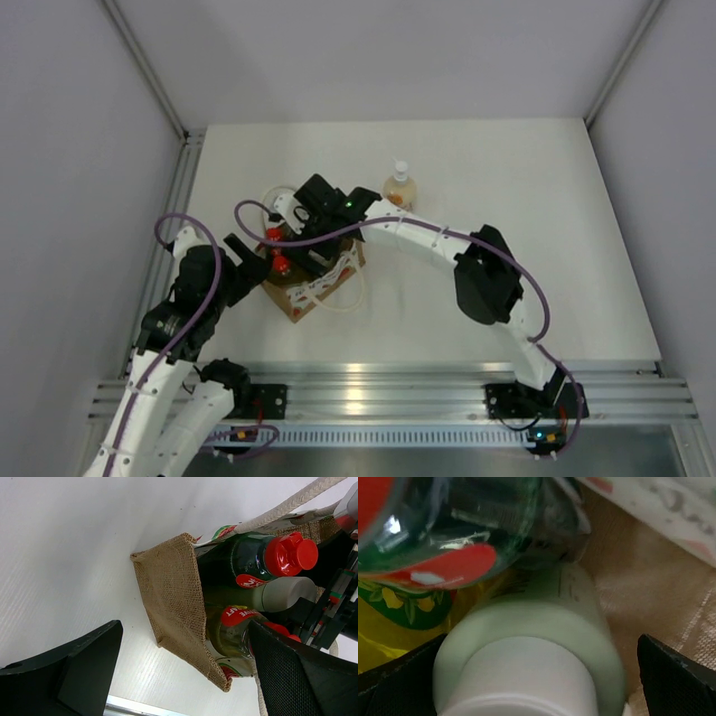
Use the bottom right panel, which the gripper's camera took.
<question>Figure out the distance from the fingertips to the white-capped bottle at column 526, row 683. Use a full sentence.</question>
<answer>From the end effector fingertips to the white-capped bottle at column 526, row 683 it is 6.7 centimeters.</answer>
